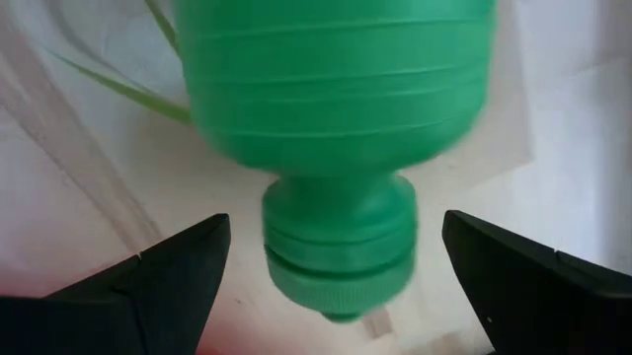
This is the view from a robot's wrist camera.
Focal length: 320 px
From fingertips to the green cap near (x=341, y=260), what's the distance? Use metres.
Approximately 0.028 metres.
